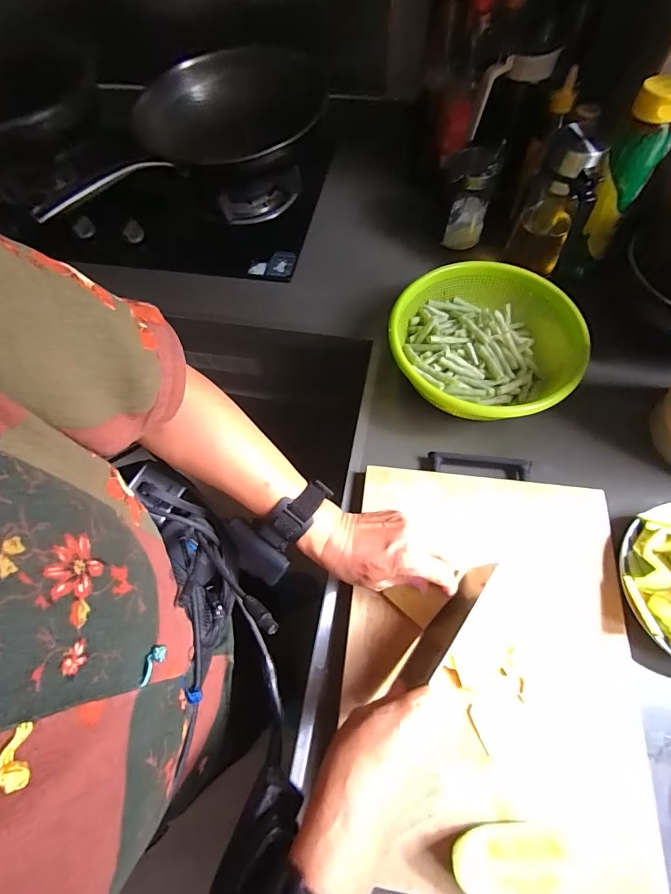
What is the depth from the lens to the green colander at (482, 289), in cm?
54.5
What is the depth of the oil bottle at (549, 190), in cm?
55.0
